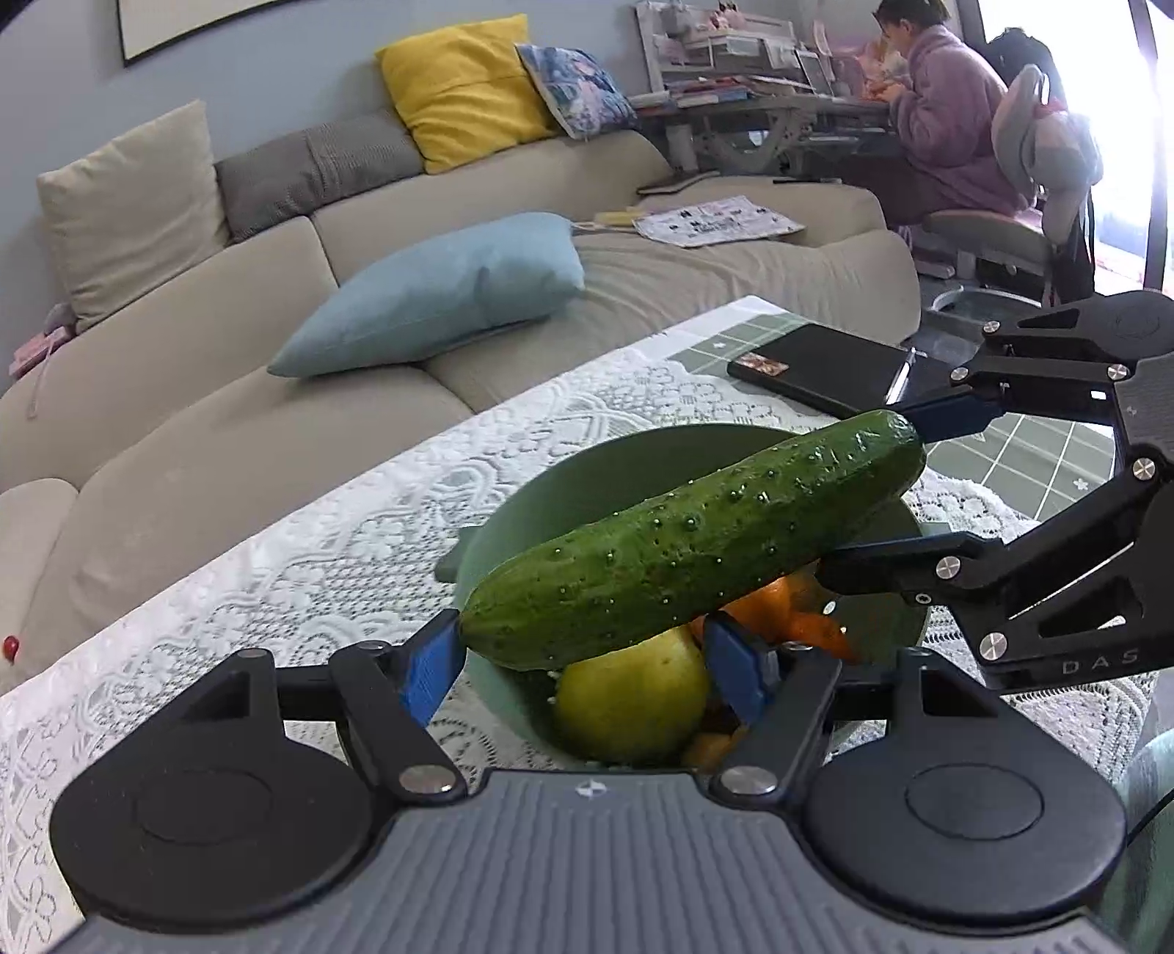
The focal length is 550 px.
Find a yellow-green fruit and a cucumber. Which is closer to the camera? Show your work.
Yellow-green fruit: pixel (632, 705), depth ≈ 19.6 cm
Cucumber: pixel (698, 544), depth ≈ 14.2 cm
Comparison: 14.2 < 19.6
Closer to the camera: cucumber
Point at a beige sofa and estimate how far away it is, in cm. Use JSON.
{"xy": [184, 441], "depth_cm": 65.4}
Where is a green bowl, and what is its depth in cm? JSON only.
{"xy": [529, 500], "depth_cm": 27.0}
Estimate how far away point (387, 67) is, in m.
0.996
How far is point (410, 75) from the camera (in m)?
1.004
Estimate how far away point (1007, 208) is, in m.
0.953
